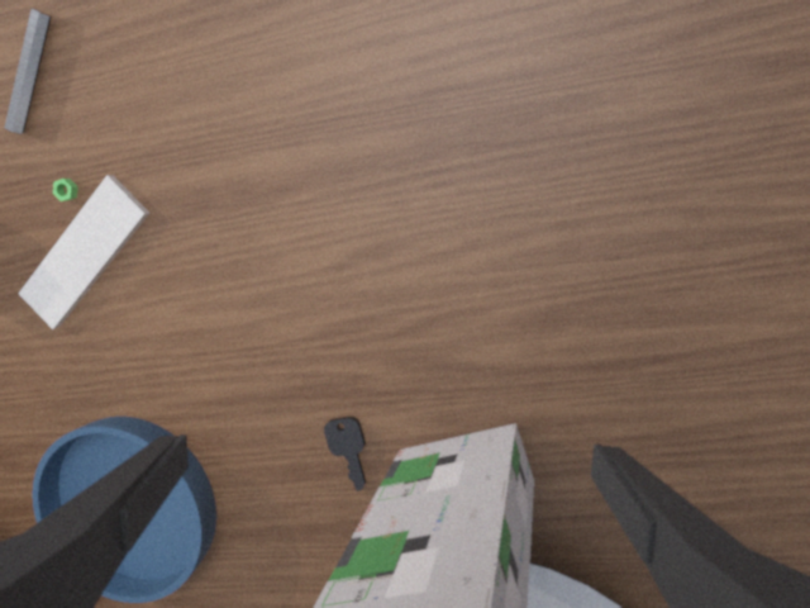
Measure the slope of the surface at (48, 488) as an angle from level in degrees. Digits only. 88
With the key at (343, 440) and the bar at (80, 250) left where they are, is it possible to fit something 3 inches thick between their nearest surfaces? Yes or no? yes
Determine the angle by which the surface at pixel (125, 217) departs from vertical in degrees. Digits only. 90
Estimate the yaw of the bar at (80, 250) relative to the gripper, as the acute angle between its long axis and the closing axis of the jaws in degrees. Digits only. 47
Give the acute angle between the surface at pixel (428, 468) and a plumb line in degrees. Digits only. 0
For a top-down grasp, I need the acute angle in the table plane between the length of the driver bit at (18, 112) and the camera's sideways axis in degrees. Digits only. 67
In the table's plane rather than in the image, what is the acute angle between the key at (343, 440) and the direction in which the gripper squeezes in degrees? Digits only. 73
